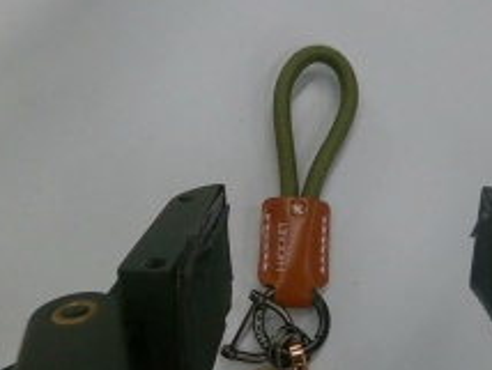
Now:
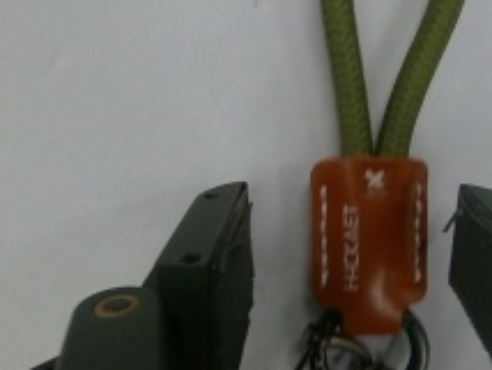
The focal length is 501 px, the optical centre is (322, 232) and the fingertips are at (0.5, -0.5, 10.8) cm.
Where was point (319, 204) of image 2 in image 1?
[265, 223]
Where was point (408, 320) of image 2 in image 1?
[315, 298]
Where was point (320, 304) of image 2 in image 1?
[261, 283]
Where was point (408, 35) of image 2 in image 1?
[323, 138]
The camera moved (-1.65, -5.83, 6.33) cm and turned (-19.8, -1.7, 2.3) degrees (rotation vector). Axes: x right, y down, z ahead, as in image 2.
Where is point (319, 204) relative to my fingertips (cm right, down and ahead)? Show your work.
Match in image 1: (265, 223)
Lens distortion: small
Corrected for the turn = (265, 223) rotated by (19.8, 1.7, -2.3) degrees = (273, 44)
Disparity in y = 44 - 204 = -160 px
Pixels from centre = 44 - 232 = -188 px
Depth = (focal length × move down - pixels from centre × move ahead) / disparity = (501 × (-5.83) - (-188) × 6.33) / (-160) = (-2920.83 - (-1190.04)) / (-160) = -1730.79 / (-160) = 10.8 cm
Right of the camera = (x - centre x) × depth / focal length = (319 - 322) × 10.8 / 501 = -0.1 cm
Down from the camera = (y - centre y) × depth / focal length = (204 - 232) × 10.8 / 501 = -0.6 cm
From the fingertips = (right, down, depth) - fingertips = (-0.1, -0.6, 10.8) - (0.5, -0.5, 10.8) = (-0.6, -0.1, 0.0) cm
If I closed now, would that point be between the fingertips? yes
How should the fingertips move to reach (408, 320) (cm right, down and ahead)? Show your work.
Match in image 1: (315, 298)
Lens distortion: small
Corrected for the turn = (315, 298) rotated by (19.8, 1.7, -2.3) degrees = (329, 123)
Disparity in y = 123 - 320 = -197 px
Pixels from centre = 123 - 232 = -109 px
Depth = (focal length × move down - pixels from centre × move ahead) / disparity = (501 × (-5.83) - (-109) × 6.33) / (-197) = (-2920.83 - (-689.97)) / (-197) = -2230.86 / (-197) = 11.3 cm
Right of the camera = (x - centre x) × depth / focal length = (408 - 322) × 11.3 / 501 = 1.9 cm
Down from the camera = (y - centre y) × depth / focal length = (320 - 232) × 11.3 / 501 = 2.0 cm
From the fingertips = (right, down, depth) - fingertips = (1.9, 2.0, 11.3) - (0.5, -0.5, 10.8) = (1.4, 2.5, 0.5) cm
If I closed now, would that point be between the fingertips? no
